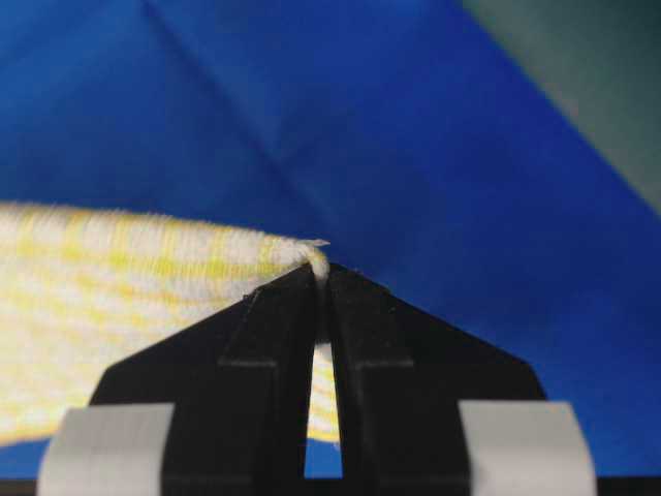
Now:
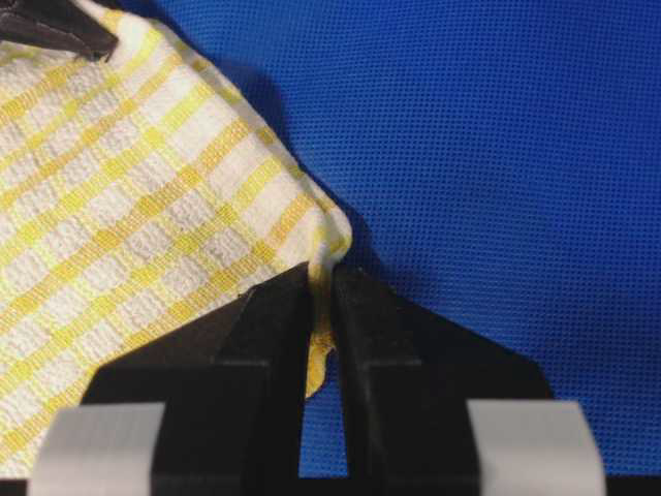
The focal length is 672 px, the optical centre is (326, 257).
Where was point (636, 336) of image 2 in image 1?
[515, 295]
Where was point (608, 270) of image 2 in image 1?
[501, 259]
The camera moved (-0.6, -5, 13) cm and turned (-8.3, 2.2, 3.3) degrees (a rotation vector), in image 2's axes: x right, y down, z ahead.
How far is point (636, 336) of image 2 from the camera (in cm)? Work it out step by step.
Match in image 1: (515, 295)
Lens distortion: small
Corrected for the turn = (515, 295) rotated by (8.3, -2.2, -3.3) degrees = (487, 187)
Disparity in x = 487 - 636 = -149 px
Pixels from centre = 487 - 326 = 161 px
Depth = (focal length * move right - pixels from centre * move ahead) / disparity = (672 * (-0.6) - 161 * 13) / (-149) = (-403.2 - 2093) / (-149) = -2496.2 / (-149) = 16.8 cm
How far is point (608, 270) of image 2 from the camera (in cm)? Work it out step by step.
Match in image 1: (501, 259)
Lens distortion: small
Corrected for the turn = (501, 259) rotated by (8.3, -2.2, -3.3) degrees = (472, 152)
Disparity in x = 472 - 608 = -136 px
Pixels from centre = 472 - 326 = 146 px
Depth = (focal length * move right - pixels from centre * move ahead) / disparity = (672 * (-0.6) - 146 * 13) / (-136) = (-403.2 - 1898) / (-136) = -2301.2 / (-136) = 16.9 cm
